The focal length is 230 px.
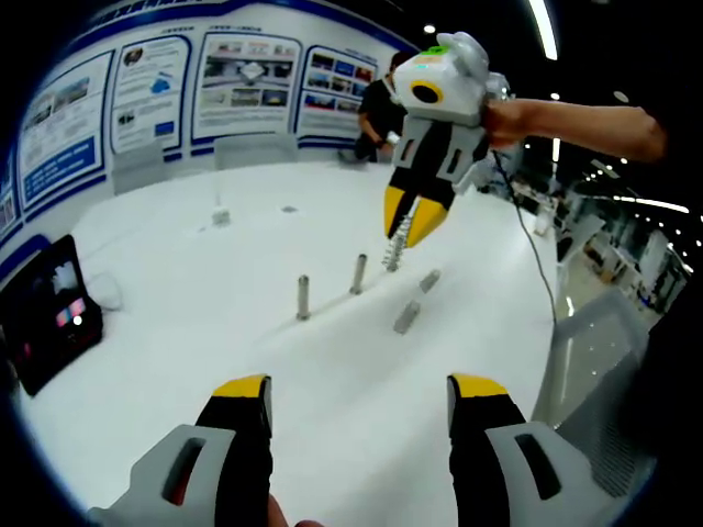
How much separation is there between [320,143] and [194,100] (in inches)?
55.47

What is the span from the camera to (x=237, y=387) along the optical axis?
82 mm

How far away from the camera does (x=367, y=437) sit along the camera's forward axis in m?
0.16

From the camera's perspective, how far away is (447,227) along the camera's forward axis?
609 millimetres

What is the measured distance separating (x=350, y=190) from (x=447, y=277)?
0.47m

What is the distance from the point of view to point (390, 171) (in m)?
1.21

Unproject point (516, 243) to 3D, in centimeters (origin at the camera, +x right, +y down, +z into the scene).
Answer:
(54.7, -8.9, 65.1)

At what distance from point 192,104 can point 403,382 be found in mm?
2187

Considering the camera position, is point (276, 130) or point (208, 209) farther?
point (276, 130)

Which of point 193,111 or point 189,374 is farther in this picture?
point 193,111

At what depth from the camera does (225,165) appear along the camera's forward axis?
2.758ft

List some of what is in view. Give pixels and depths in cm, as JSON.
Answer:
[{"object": "wall posters", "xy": [247, 82], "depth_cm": 135.5}]

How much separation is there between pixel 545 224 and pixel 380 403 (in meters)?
1.11

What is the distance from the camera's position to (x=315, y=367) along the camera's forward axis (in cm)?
21.6

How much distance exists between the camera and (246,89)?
139.1cm

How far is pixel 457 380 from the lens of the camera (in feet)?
0.31

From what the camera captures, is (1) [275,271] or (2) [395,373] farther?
(1) [275,271]

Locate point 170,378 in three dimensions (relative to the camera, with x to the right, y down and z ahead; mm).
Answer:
(-184, 109, 159)
